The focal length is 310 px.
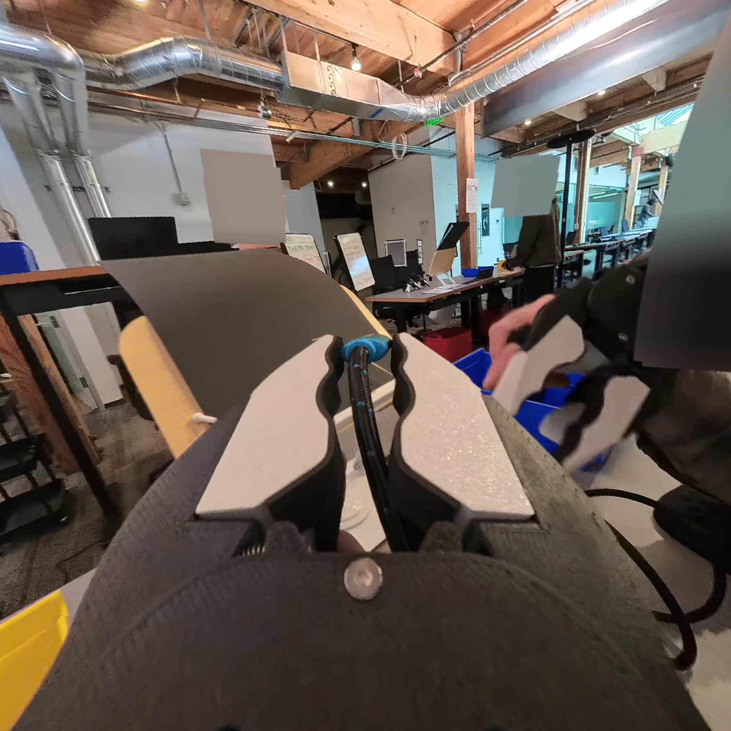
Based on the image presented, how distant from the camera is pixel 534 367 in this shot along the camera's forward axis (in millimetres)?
200

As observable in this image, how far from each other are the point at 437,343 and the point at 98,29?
404.0 centimetres

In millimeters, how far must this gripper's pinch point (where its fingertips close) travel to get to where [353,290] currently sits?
1679

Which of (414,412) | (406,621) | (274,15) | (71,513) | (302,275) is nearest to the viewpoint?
(406,621)

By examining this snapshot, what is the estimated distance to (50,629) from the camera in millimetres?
269

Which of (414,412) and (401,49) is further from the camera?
(401,49)

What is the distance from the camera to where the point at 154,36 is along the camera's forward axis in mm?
2902

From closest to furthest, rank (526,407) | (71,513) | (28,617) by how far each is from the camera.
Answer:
(28,617) < (526,407) < (71,513)

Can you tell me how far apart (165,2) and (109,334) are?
2.935 meters

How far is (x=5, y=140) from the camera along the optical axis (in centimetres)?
245.9

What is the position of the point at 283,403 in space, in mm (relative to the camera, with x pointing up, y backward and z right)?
(-11, -90, -24)

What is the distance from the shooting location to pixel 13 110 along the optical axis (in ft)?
9.103

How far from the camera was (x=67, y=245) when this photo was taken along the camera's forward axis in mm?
3156

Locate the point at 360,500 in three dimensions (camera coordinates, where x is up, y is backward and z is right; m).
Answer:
(-0.202, -0.458, -0.008)

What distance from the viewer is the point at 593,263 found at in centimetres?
499.8

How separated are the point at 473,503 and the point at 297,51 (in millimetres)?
4791

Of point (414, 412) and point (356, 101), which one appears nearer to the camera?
point (414, 412)

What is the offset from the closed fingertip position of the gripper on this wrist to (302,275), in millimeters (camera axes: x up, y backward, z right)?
(146, -388, -109)

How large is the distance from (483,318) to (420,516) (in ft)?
12.456

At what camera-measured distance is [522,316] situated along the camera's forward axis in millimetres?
250

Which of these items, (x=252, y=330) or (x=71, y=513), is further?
(x=71, y=513)

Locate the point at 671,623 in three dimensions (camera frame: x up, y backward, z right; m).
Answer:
(-0.232, -0.276, 0.275)

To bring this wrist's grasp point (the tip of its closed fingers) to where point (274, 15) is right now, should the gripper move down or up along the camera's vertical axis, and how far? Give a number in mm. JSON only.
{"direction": "up", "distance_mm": 3422}

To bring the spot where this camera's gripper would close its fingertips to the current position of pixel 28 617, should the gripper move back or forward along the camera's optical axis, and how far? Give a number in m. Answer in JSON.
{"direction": "forward", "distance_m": 0.119}

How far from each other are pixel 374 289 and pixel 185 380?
9.957 ft

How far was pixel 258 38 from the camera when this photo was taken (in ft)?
10.292

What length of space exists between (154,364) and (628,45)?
15.986 feet
